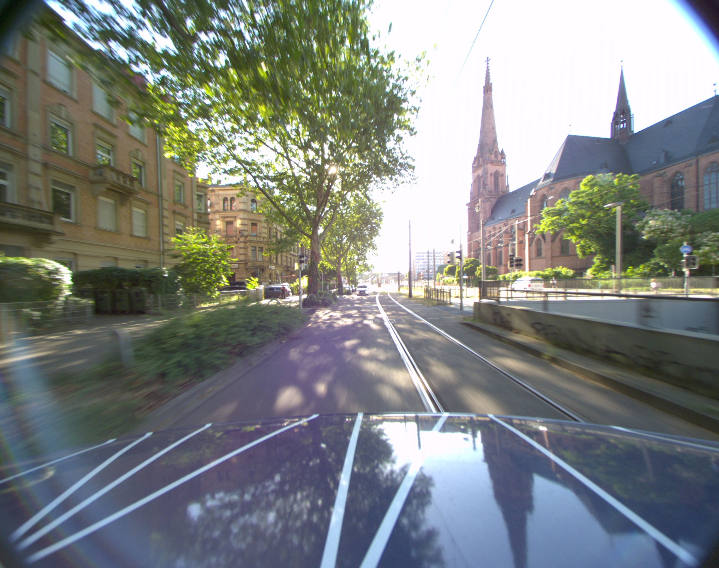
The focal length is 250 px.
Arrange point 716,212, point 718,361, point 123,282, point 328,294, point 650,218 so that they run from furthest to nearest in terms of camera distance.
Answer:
point 716,212 > point 650,218 > point 328,294 > point 123,282 > point 718,361

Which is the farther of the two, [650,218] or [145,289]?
[650,218]

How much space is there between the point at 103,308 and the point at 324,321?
11.3 meters

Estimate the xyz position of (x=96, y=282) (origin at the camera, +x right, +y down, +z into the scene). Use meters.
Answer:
(-13.14, -0.22, 12.58)

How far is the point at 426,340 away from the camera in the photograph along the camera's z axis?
8584 millimetres

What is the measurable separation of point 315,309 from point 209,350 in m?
12.4

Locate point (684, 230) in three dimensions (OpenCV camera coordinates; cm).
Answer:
(3624, -626, 2825)

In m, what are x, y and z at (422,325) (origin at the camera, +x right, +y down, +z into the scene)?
(2.84, 1.77, 11.55)

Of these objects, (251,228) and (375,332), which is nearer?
(375,332)

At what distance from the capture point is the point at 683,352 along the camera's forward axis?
8459 mm

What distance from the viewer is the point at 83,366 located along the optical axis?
5.21 m

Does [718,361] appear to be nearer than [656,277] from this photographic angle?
Yes

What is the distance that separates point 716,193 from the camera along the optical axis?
39406 millimetres

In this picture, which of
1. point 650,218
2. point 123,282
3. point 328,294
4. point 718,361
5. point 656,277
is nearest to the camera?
point 718,361

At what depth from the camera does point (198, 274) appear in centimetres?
1564

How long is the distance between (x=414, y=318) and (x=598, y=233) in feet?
138

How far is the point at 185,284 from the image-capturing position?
602 inches

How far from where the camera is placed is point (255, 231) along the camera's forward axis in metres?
38.8

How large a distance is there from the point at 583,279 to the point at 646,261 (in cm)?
1160

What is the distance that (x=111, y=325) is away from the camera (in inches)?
402

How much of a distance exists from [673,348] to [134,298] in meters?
22.1

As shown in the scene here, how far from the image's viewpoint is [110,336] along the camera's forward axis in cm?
815

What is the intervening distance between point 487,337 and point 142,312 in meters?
15.4
